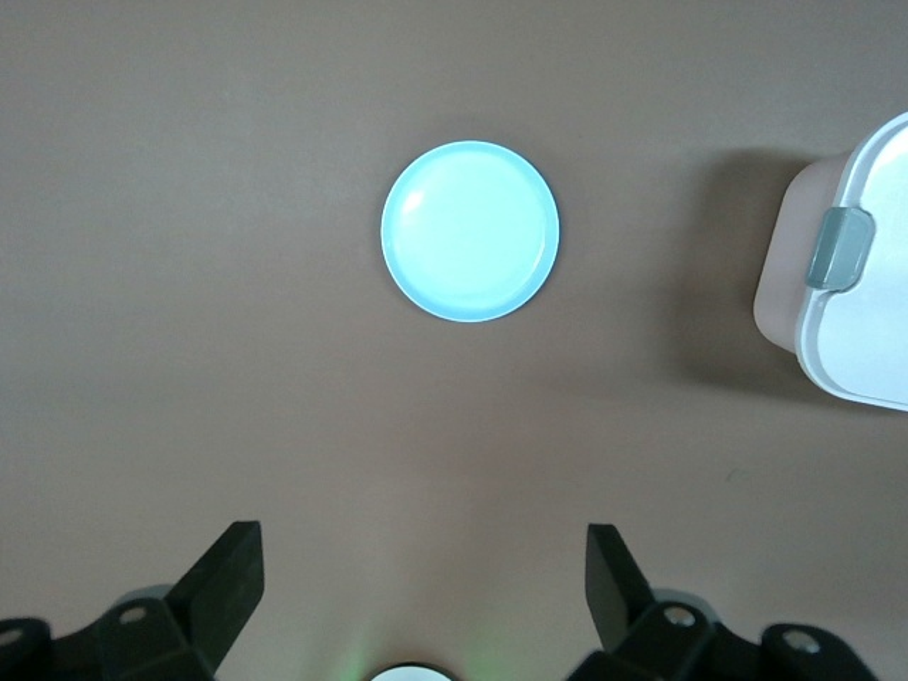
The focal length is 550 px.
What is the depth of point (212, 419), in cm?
64.6
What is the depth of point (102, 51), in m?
0.563
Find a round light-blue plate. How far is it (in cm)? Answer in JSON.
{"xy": [471, 213], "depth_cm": 57.9}
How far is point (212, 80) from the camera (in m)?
0.566
